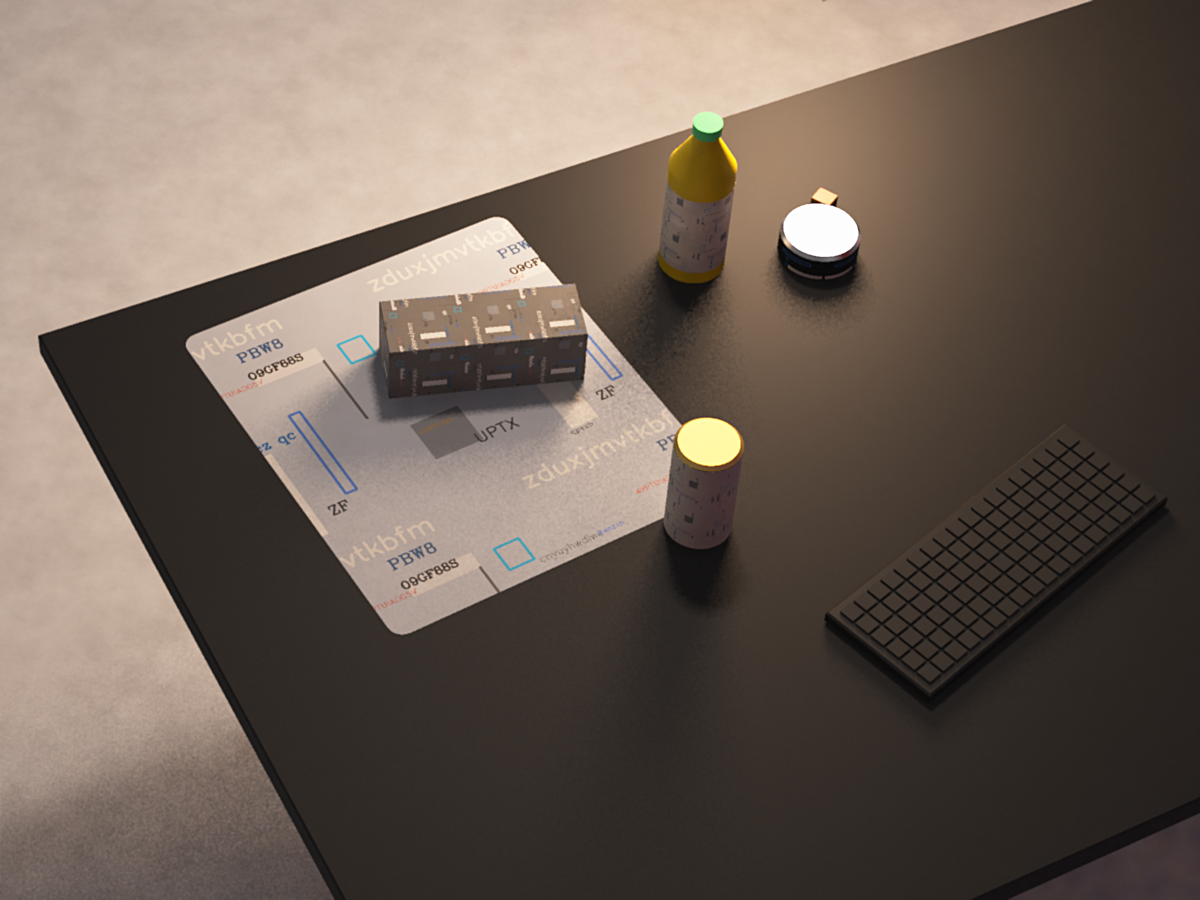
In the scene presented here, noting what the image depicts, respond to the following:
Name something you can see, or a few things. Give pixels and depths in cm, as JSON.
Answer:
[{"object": "can", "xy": [818, 242], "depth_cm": 292.5}, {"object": "bottle", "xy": [698, 204], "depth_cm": 283.8}]

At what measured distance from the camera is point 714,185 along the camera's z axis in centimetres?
282.3

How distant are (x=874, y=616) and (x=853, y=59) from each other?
1.641 meters

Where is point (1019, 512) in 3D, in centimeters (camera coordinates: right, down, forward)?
(40.6, 6.1, 272.5)

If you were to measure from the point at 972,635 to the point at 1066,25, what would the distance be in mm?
925

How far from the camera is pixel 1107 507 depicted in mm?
2733

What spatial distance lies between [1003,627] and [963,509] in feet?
0.476

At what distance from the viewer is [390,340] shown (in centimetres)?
275.0

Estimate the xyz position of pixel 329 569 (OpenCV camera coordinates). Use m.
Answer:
(-0.254, 0.112, 2.643)

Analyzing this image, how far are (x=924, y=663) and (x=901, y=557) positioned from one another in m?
0.126

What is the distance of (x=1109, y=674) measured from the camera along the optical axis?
2620 mm

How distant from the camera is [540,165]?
3.904 meters

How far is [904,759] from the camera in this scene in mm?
2541

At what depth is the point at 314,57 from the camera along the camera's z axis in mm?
4022

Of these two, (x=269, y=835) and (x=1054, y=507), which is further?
(x=269, y=835)

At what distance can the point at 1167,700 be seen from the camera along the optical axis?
8.543ft

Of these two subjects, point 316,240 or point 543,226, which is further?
point 316,240

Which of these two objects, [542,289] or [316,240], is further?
[316,240]
